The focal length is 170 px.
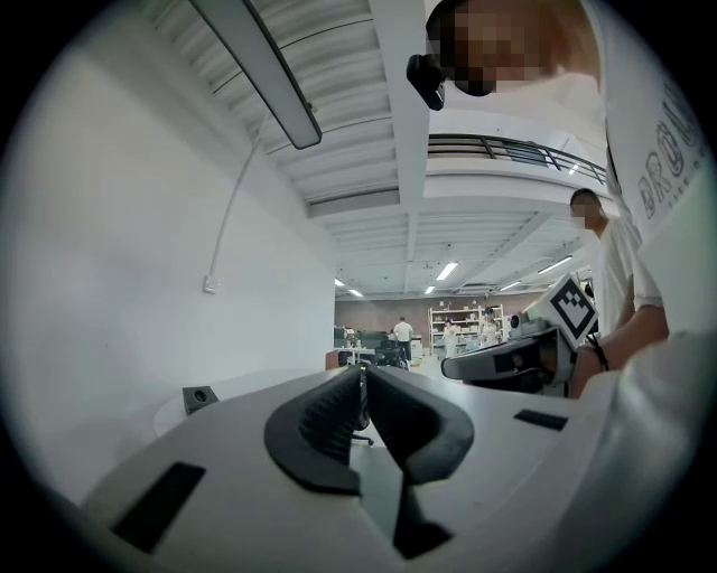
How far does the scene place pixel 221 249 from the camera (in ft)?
2.872

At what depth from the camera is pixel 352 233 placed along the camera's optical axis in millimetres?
2704

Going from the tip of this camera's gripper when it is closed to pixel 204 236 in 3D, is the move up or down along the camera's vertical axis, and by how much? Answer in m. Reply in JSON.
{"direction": "up", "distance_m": 0.324}

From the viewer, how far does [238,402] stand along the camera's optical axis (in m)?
0.053

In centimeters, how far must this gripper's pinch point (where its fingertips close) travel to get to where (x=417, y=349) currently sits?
523.7

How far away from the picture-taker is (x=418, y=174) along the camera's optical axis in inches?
50.48

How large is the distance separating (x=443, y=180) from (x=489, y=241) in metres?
2.071

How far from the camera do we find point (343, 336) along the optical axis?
4.344 m

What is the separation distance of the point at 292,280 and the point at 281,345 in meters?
0.643

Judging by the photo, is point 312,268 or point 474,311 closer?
point 312,268

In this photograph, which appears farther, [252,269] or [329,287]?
[329,287]

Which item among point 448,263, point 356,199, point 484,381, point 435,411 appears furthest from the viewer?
point 448,263

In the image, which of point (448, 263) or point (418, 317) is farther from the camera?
point (418, 317)

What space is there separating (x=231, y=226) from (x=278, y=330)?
3.037ft

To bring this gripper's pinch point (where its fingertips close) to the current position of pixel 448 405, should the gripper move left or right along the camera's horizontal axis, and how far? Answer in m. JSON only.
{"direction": "right", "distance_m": 0.025}

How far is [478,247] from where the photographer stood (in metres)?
3.108

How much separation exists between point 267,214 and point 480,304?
579.5 cm

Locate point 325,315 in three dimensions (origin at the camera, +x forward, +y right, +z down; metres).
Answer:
(2.373, -0.499, 0.454)

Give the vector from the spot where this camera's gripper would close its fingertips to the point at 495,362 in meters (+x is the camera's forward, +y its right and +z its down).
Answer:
(0.023, 0.126, 0.025)

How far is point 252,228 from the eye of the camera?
113.9 centimetres

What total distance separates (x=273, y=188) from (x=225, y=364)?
1.482 meters

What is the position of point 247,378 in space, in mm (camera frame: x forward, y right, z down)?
(922, -757, 641)

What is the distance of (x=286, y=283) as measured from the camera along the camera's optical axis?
60.85 inches

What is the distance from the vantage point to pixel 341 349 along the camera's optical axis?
4089 mm

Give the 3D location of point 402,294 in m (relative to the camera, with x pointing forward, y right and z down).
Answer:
(4.986, 1.275, 0.345)

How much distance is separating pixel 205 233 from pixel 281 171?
107.2 centimetres

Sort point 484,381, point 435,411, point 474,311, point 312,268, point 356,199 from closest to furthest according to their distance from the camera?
point 435,411 → point 484,381 → point 356,199 → point 312,268 → point 474,311
